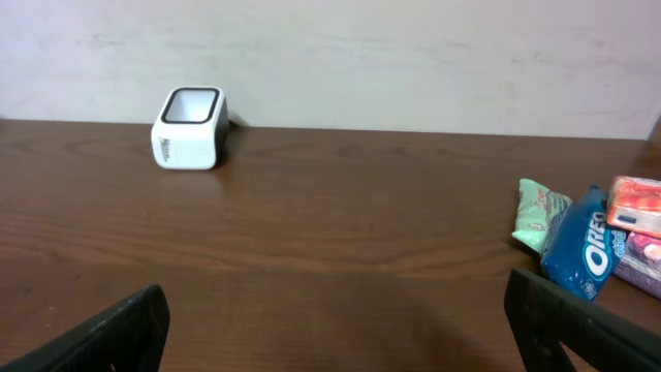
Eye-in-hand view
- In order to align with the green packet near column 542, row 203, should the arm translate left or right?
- Right
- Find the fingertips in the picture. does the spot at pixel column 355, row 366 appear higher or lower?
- Lower
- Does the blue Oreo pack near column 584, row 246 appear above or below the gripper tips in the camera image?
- Above
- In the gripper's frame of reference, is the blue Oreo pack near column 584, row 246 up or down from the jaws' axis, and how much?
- Down: 102 millimeters
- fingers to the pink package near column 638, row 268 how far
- 349 millimeters
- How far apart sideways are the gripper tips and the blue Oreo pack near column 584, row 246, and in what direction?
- Right: 227 millimeters
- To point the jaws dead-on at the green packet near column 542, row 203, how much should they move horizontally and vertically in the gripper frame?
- Right: 238 millimeters, then down: 101 millimeters
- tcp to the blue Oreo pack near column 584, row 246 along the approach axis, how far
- 176 millimeters
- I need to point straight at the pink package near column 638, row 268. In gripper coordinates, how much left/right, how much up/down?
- Right: 279 millimeters, then down: 121 millimeters
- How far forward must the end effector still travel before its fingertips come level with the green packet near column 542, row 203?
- 259 millimeters
